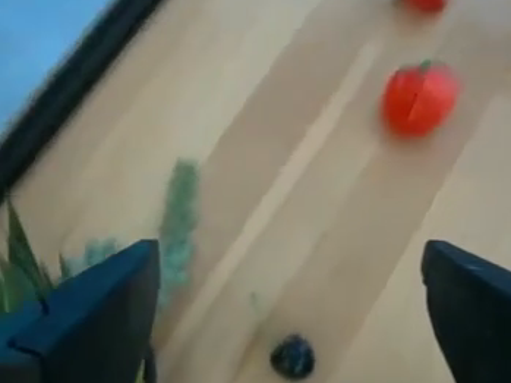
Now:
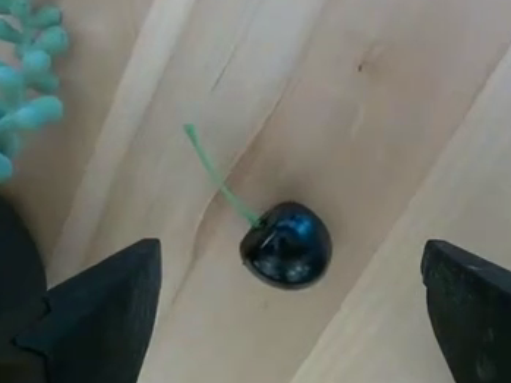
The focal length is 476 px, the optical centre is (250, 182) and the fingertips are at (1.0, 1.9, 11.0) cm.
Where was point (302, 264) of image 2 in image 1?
[303, 361]
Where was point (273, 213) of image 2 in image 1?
[288, 338]
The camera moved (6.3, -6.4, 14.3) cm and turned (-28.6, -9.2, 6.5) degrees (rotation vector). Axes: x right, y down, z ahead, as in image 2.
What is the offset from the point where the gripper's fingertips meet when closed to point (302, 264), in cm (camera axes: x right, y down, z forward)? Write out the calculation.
Match in image 1: (303, 361)
Lens distortion: small
With the camera's turn undone = (303, 361) rotated by (28.6, 9.2, -6.5) degrees = (385, 105)
Shift in y = 105 − 264 = -159 px
Pixels from centre = 105 − 182 = -77 px
Depth = (focal length × move down − pixels from centre × move ahead) ÷ shift = (476 × (-6.4) − (-77) × 14.3) ÷ (-159) = (-3046.4 − (-1101.1)) ÷ (-159) = -1945.3 ÷ (-159) = 12.2 cm
Right of the camera = (x − centre x) × depth ÷ focal length = (302 − 250) × 12.2 ÷ 476 = 1.3 cm
Down from the camera = (y − centre y) × depth ÷ focal length = (264 − 182) × 12.2 ÷ 476 = 2.1 cm
Offset = (right, down, depth) − fingertips = (1.3, 2.1, 12.2) − (1.0, 1.9, 11.0) = (0.3, 0.2, 1.2) cm
Between the fingers? maybe
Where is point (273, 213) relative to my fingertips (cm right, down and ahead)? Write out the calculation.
Match in image 1: (288, 338)
Lens distortion: small
With the camera's turn undone = (288, 338) rotated by (28.6, 9.2, -6.5) degrees = (369, 85)
Shift in y = 85 − 213 = -128 px
Pixels from centre = 85 − 182 = -97 px
Depth = (focal length × move down − pixels from centre × move ahead) ÷ shift = (476 × (-6.4) − (-97) × 14.3) ÷ (-128) = (-3046.4 − (-1387.1)) ÷ (-128) = -1659.3 ÷ (-128) = 13.0 cm
Right of the camera = (x − centre x) × depth ÷ focal length = (273 − 250) × 13.0 ÷ 476 = 0.6 cm
Down from the camera = (y − centre y) × depth ÷ focal length = (213 − 182) × 13.0 ÷ 476 = 0.8 cm
Offset = (right, down, depth) − fingertips = (0.6, 0.8, 13.0) − (1.0, 1.9, 11.0) = (-0.4, -1.1, 2.0) cm
Between the fingers? no
